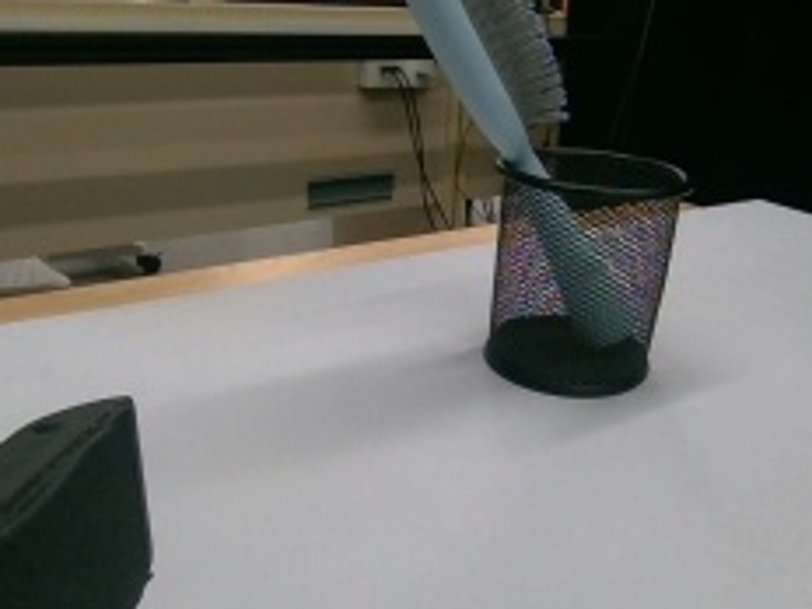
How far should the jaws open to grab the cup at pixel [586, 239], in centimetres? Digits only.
7.5
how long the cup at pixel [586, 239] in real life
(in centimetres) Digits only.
12.3
